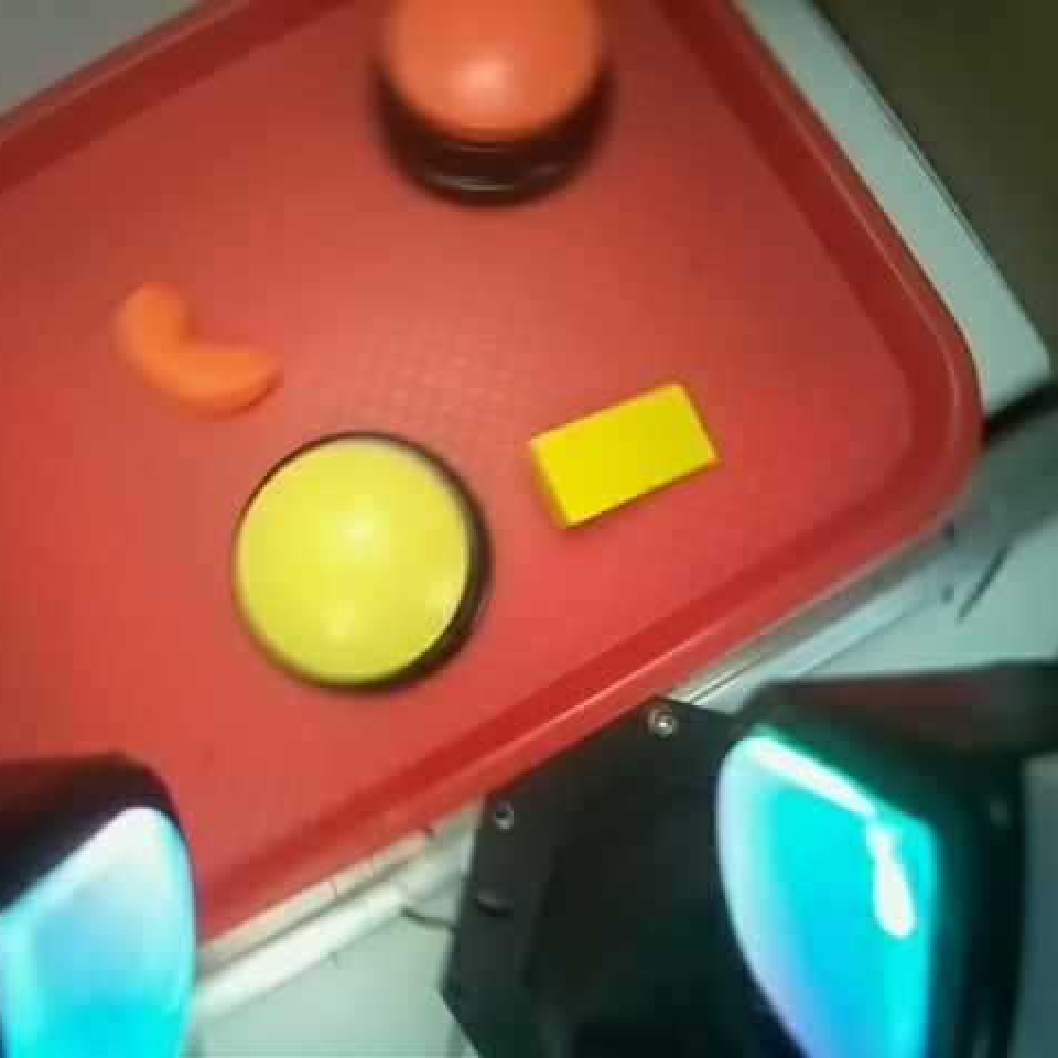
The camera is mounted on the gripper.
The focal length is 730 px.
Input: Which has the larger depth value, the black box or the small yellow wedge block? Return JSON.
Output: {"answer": "small yellow wedge block"}
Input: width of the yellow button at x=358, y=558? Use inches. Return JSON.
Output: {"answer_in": 3.1}
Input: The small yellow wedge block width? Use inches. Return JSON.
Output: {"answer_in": 1.3}
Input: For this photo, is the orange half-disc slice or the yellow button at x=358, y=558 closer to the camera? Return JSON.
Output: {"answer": "yellow button"}
